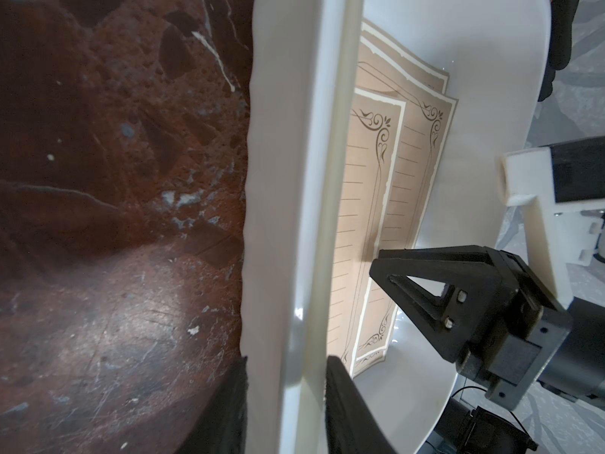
**Question:** From this vantage point, how far off is the spot at (563, 26) in mm? Digits only.
**Answer:** 380

**Question:** Is it more than 60 millimetres from the camera to the spot at (214, 249)?
**Answer:** yes

**Question:** How far off is the spot at (310, 177) from whoever took this picture in mm? Digits only.
**Answer:** 75

**Question:** Kindly provide the distance between the spot at (146, 223) and the spot at (493, 24). Report lengths in mm. Digits only.
**Answer:** 260

**Question:** Using depth, how far is the spot at (214, 249) from the spot at (310, 177) in mm? Digits only.
**Answer:** 85

**Question:** Is the camera more than 90 millimetres away from the spot at (493, 24)?
**Answer:** yes

**Question:** How much more distant from the viewpoint is the spot at (146, 223) than the spot at (316, 245) in mm? Digits only.
**Answer:** 30

